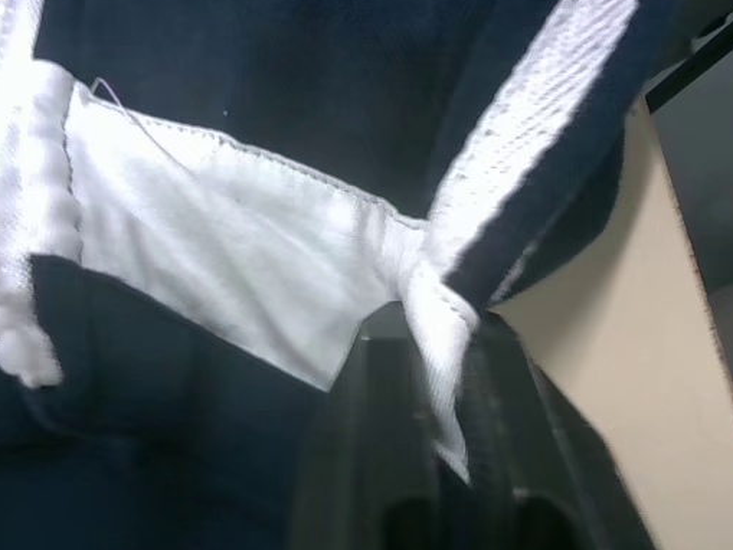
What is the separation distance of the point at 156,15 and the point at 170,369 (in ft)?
0.271

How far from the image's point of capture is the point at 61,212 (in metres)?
0.115

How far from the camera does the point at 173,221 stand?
11.4 centimetres

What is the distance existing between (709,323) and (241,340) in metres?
0.091

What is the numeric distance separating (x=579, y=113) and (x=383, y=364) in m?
0.047

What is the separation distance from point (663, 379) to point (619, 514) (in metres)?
0.060

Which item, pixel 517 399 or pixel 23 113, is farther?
pixel 23 113

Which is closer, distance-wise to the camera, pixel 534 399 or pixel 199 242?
pixel 534 399

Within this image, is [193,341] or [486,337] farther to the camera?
[193,341]

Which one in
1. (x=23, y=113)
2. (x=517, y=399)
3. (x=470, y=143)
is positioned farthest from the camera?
(x=23, y=113)

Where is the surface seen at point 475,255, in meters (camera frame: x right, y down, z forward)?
(0.016, -0.003, 0.084)

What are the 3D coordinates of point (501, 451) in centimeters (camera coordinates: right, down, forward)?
(1.5, 2.0, 6.3)

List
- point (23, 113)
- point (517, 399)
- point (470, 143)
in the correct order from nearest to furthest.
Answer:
point (517, 399) → point (470, 143) → point (23, 113)

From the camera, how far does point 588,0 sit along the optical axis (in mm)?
83

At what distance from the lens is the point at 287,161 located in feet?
0.368

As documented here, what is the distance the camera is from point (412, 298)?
8.8 cm

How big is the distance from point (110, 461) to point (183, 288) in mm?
35

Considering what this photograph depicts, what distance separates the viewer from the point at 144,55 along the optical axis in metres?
0.128

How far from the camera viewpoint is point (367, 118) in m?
0.109

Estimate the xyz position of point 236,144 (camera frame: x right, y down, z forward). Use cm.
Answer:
(-2.6, -2.7, 11.5)

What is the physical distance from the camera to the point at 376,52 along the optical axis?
0.105 meters

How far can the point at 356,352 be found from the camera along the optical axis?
0.074 meters
